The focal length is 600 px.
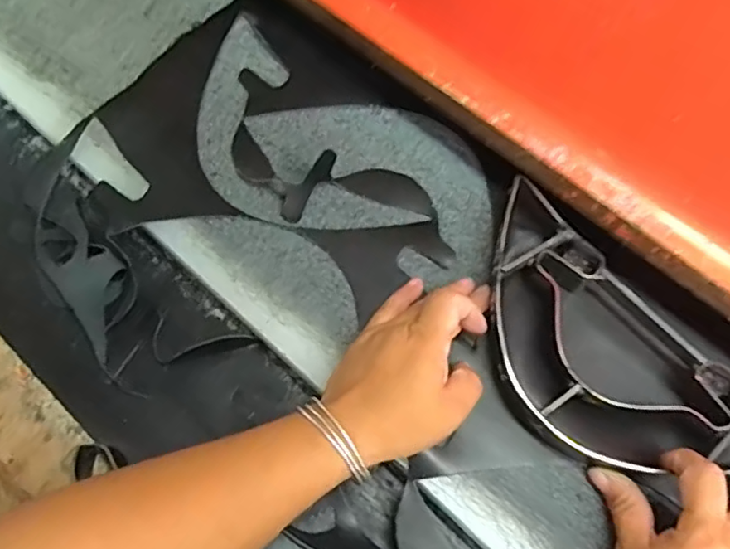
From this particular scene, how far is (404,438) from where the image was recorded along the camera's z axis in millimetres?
373

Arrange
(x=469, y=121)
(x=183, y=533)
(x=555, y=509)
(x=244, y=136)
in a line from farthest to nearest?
(x=244, y=136) > (x=469, y=121) > (x=555, y=509) > (x=183, y=533)

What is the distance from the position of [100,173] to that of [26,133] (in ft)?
0.392

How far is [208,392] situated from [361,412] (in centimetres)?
15.0

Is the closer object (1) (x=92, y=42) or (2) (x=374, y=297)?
(2) (x=374, y=297)

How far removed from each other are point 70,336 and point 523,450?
1.162 feet

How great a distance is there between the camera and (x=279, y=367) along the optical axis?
1.551 ft

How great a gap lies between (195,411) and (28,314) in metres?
0.158

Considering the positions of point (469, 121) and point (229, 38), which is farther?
point (229, 38)

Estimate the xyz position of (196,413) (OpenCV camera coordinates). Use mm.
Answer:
(-129, 106, 452)

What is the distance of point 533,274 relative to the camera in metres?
0.449

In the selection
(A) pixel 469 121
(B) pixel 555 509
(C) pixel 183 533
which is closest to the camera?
(C) pixel 183 533

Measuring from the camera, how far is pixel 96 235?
1.639ft

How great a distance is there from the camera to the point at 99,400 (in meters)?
0.449

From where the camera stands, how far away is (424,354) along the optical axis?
0.374 meters

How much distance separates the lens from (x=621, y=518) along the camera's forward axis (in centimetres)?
37.6

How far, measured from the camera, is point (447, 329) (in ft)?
1.276

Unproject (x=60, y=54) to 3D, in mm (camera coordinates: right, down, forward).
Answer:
(-272, -196, 540)

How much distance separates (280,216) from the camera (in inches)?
18.97

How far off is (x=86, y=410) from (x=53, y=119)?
0.251 m

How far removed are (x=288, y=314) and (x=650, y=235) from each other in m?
0.254

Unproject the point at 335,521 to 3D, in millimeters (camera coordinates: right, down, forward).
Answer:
(-21, 177, 424)

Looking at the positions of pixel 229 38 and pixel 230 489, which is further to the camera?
pixel 229 38
